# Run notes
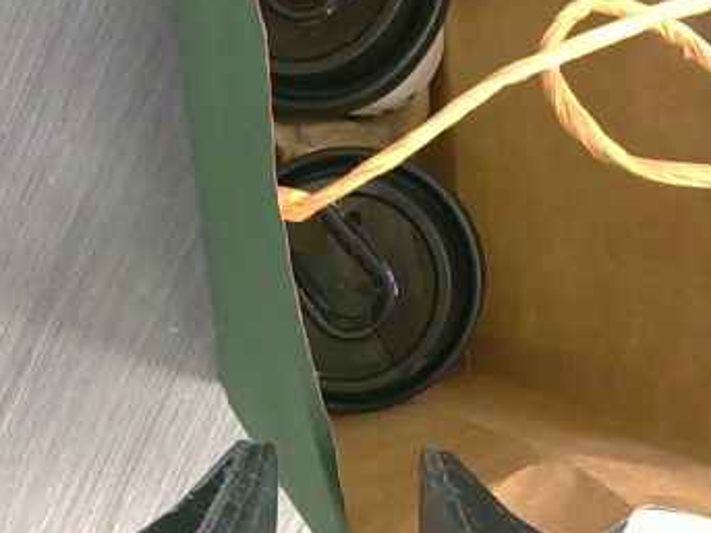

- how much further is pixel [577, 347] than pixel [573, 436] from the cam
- 7.5 cm
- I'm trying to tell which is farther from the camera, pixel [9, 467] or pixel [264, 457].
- pixel [9, 467]
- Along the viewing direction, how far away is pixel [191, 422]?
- 38.8 cm
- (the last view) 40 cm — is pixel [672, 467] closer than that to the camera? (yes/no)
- yes
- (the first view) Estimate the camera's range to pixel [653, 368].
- 24.0 cm
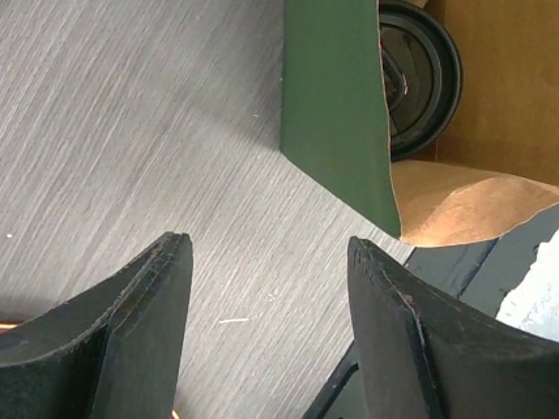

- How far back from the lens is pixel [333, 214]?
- 42.4 cm
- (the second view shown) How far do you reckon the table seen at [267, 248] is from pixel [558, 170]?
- 23.5 cm
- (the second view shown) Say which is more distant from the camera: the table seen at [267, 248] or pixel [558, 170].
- the table seen at [267, 248]
